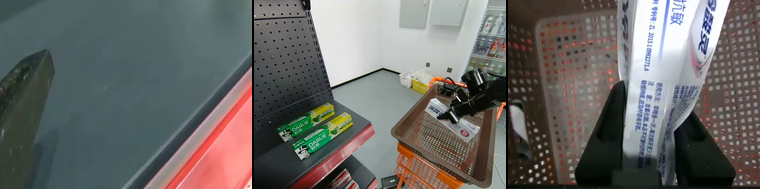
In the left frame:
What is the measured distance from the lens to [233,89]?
17.5 centimetres

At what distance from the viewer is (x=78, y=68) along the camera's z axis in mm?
195

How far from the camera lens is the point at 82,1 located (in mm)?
240

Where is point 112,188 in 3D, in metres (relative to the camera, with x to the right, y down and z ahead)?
(-0.005, 0.037, 0.145)

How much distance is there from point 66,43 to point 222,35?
0.289 feet

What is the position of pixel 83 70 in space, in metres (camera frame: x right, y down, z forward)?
(-0.021, -0.013, 0.194)

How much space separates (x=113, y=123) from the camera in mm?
167

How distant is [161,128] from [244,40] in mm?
76

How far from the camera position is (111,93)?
0.590 feet

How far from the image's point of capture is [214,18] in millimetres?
214

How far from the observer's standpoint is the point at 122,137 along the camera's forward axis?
0.16m

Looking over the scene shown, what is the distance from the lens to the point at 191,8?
22.4cm

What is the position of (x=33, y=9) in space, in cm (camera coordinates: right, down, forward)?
(-5.8, -5.4, 23.9)

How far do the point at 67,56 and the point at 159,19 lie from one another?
5.9 cm

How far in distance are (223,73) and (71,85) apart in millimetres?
77

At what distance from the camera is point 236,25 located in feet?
0.68
